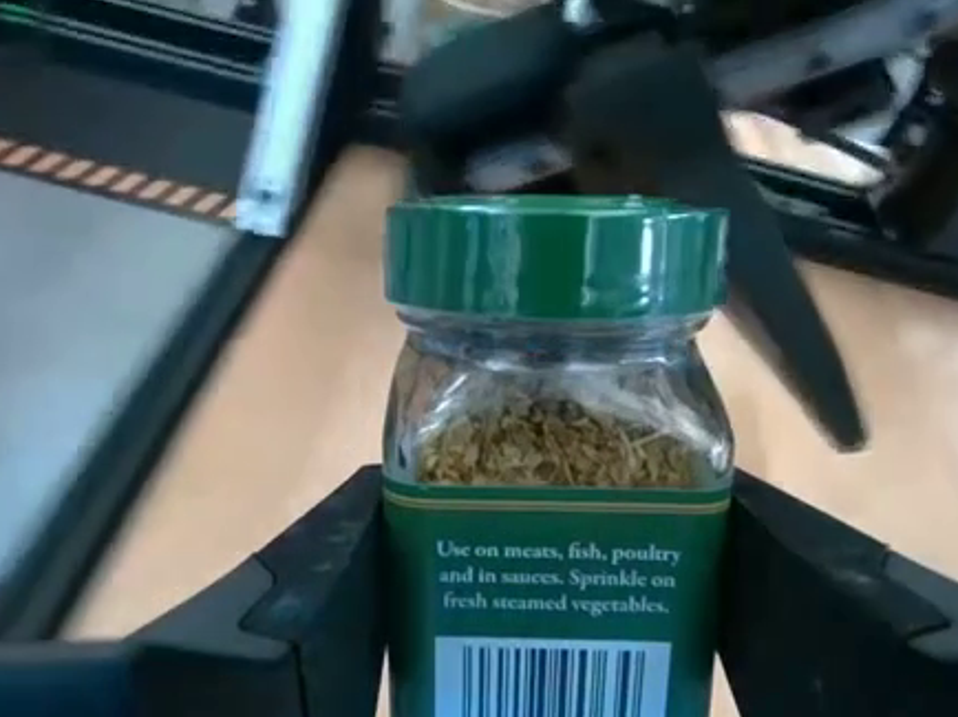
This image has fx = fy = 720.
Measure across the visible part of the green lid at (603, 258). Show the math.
Actual size ≈ 3.8 cm
Endpoints: (387, 258), (722, 258)
Apparent size = 722 − 387 = 335 px
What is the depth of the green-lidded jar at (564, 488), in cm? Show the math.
Actual size ≈ 3.9 cm
Endpoints: (385, 488), (729, 488)
Apparent size = 729 − 385 = 344 px
Depth = focal length × actual size ÷ apparent size = 720 × 3.9 ÷ 344 = 8.2 cm
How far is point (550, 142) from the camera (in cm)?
15.5
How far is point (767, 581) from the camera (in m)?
0.079
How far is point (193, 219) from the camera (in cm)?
35.2
